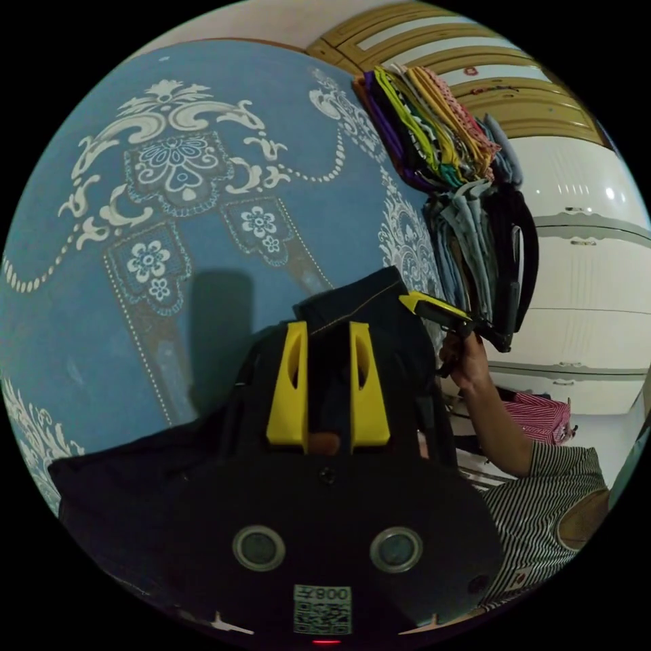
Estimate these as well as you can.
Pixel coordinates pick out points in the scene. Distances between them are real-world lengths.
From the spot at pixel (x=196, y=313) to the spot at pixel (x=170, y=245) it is 6.0 cm.
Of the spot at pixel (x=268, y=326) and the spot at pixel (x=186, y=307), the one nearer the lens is the spot at pixel (x=186, y=307).
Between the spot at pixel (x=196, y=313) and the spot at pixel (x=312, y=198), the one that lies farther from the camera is the spot at pixel (x=312, y=198).
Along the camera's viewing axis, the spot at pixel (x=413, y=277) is 33.5 cm out.
